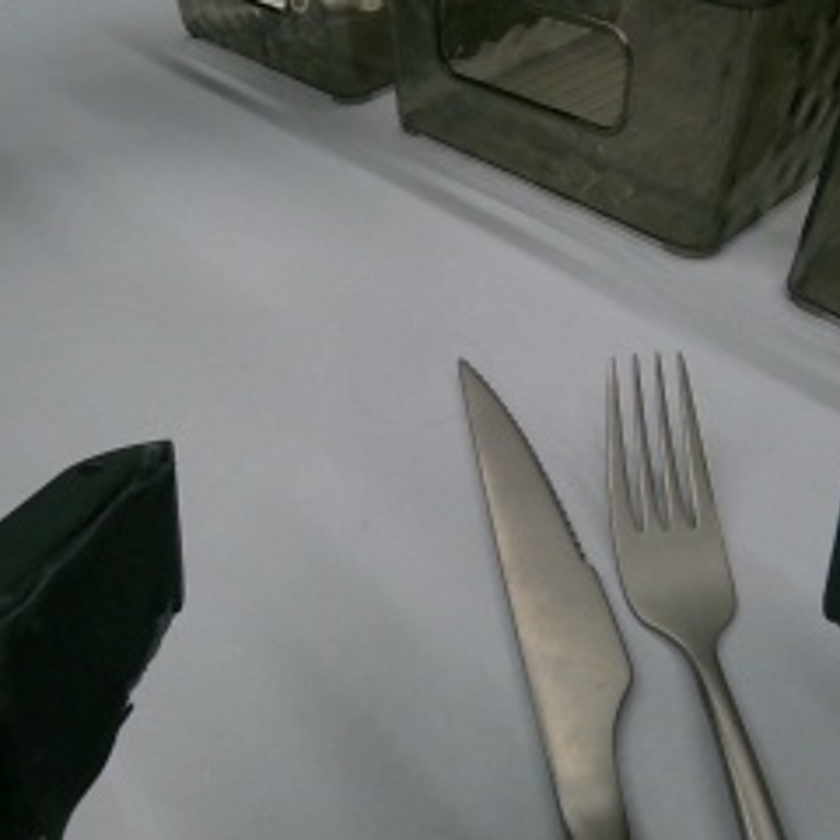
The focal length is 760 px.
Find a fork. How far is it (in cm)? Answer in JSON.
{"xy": [673, 540], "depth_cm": 16.8}
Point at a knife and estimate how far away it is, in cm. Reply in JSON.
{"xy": [551, 596], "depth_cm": 16.2}
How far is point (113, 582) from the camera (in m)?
0.076
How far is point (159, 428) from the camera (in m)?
0.209
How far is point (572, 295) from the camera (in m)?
0.231
